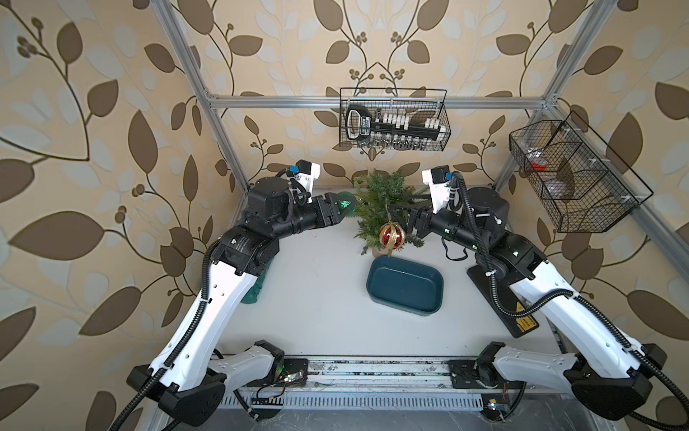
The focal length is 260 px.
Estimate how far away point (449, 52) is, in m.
0.830
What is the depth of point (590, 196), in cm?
73.7
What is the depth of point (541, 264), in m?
0.445
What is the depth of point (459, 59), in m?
0.840
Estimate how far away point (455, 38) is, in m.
0.802
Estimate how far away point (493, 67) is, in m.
0.861
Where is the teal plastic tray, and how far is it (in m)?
(405, 285), 0.928 m
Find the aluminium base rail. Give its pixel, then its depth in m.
(352, 373), 0.766 m
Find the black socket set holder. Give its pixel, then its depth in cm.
(395, 130), 85.2 cm
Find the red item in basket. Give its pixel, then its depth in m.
(537, 168), 0.836 m
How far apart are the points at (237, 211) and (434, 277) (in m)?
0.905
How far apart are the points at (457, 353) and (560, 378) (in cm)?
34.4
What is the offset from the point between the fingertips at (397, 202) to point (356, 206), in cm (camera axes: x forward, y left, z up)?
-3.5, 9.6, -1.1
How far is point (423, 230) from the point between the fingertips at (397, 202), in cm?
10.9
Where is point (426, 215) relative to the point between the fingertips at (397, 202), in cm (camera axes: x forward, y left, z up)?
-10.1, -4.2, -3.1
